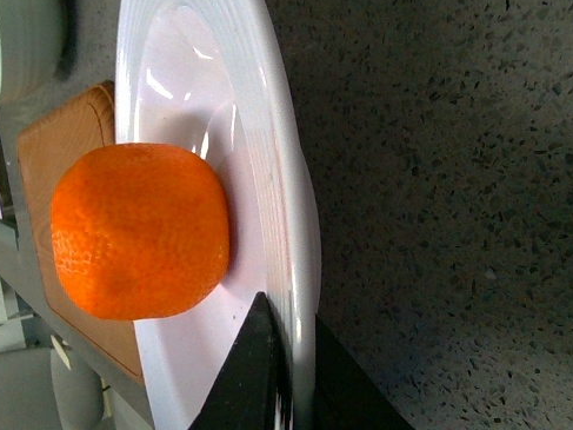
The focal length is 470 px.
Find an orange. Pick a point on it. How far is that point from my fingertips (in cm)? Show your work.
Where the fingertips would meet: at (266, 305), depth: about 10.0 cm
Orange: at (138, 231), depth: about 14.9 cm
Forward = object depth - fingertip depth = 14.9 - 10.0 = 4.9 cm
Right of the fingertips: about -3.7 cm
Down from the fingertips: about -1.3 cm
Distance = sqrt(forward^2 + right^2 + down^2) = sqrt(4.9^2 + (-3.7)^2 + (-1.3)^2) = 6.3 cm
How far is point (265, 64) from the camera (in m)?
0.07
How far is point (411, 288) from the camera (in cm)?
14.7
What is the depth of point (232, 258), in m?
0.18
